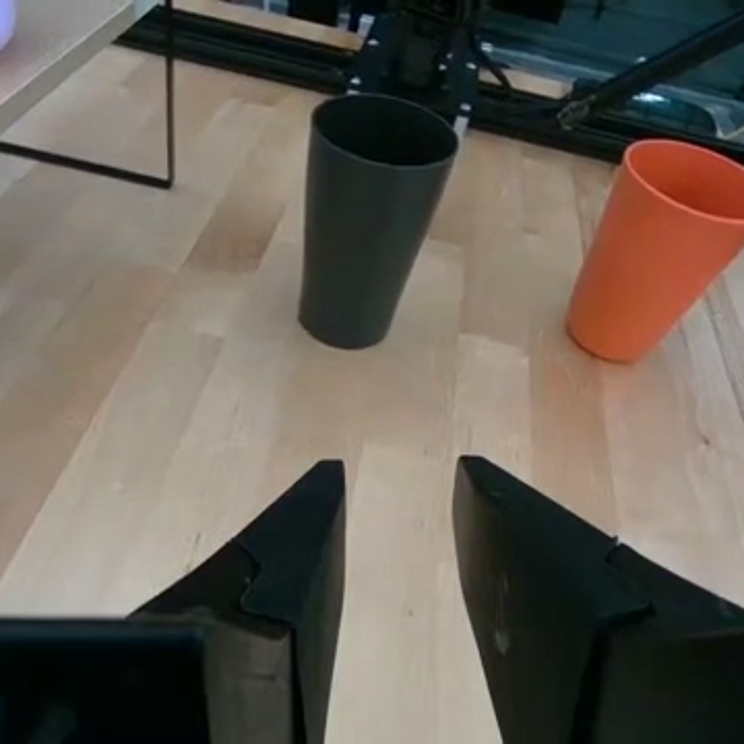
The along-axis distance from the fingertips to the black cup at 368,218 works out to 25.3 centimetres.
